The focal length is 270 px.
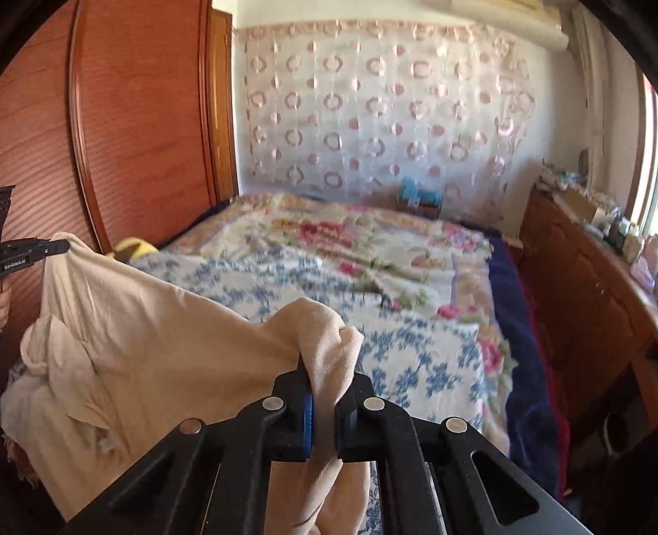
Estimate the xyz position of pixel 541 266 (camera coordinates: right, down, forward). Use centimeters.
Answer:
(132.5, -3.6, 132.6)

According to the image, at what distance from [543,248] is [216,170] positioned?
197.3 cm

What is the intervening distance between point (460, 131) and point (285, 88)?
1321 millimetres

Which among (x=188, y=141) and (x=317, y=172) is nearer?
(x=188, y=141)

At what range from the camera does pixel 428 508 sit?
3.6 cm

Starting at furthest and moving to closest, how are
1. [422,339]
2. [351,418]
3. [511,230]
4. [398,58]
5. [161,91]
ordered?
1. [511,230]
2. [398,58]
3. [161,91]
4. [422,339]
5. [351,418]

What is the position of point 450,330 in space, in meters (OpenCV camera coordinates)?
(0.166, 0.083, 0.338)

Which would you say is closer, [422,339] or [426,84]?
[422,339]

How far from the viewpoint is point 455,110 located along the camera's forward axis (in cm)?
150.2

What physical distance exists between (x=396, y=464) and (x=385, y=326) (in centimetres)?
30.4

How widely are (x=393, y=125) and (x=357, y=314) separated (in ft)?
5.834

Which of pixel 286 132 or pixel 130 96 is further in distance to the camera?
pixel 286 132

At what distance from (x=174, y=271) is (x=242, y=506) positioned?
499mm

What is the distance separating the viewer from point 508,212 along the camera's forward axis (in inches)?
66.51

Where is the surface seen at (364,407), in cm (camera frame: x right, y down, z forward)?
(1.1, 4.1, 7.3)

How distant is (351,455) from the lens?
62 millimetres

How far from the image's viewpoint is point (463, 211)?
5.963 ft

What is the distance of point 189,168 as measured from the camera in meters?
1.117

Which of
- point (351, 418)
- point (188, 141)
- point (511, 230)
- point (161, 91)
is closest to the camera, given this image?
point (351, 418)

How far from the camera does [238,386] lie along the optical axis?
129mm

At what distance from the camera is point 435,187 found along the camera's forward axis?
182.7 cm

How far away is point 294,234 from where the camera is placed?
3.824 ft

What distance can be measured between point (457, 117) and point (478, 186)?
51.1cm
